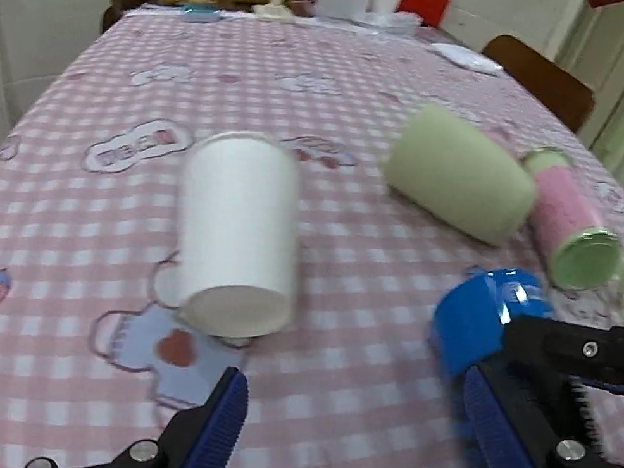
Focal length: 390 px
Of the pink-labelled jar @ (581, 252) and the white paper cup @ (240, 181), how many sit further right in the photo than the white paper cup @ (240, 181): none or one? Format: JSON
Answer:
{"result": "one"}
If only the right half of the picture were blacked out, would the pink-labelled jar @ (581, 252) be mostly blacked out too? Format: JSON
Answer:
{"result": "yes"}
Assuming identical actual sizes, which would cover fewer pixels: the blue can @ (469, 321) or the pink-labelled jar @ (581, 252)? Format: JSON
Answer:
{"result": "the pink-labelled jar"}
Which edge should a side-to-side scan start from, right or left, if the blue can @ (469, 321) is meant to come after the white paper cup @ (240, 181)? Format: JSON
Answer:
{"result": "left"}
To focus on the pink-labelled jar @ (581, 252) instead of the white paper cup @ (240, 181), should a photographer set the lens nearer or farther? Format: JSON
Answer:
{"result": "farther"}
